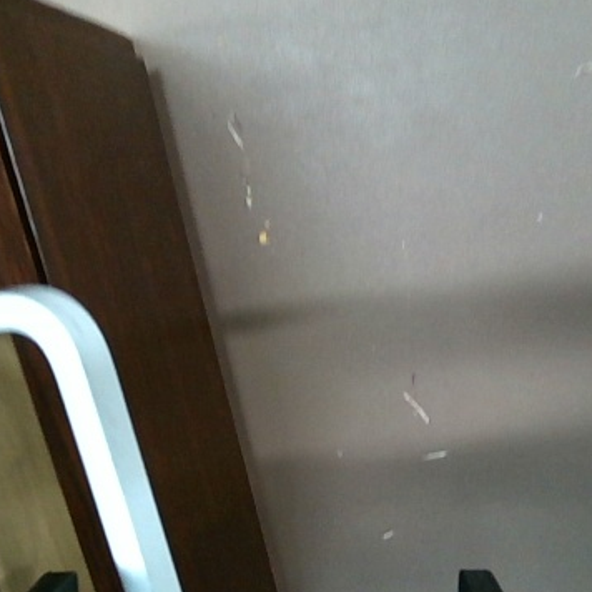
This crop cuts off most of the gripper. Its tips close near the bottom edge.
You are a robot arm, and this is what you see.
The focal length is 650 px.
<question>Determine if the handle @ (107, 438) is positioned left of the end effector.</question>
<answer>Yes.</answer>
